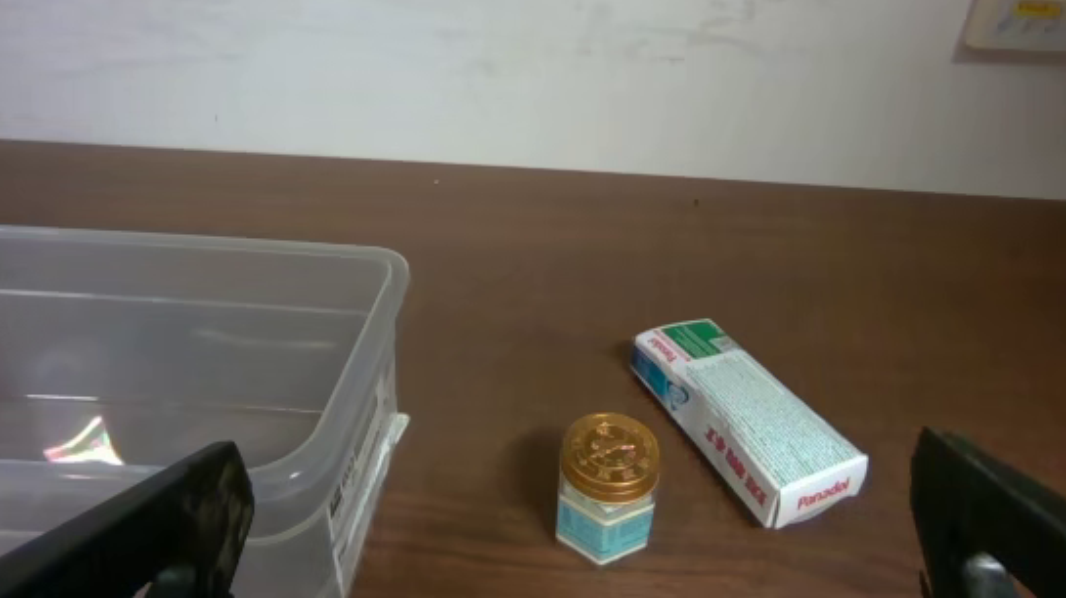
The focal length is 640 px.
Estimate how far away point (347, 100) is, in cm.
60.0
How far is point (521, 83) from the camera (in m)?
0.584
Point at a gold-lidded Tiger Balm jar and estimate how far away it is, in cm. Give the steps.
Position in the image: (609, 454)
Opposite edges: (559, 484), (655, 492)
Apparent size = sqrt((655 - 559)^2 + (492 - 484)^2) = 96 px
Physical size: about 3.8 cm
Depth = focal length * physical size / apparent size = 640 * 3.8 / 96 = 25.3 cm
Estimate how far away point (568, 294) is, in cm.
44.1
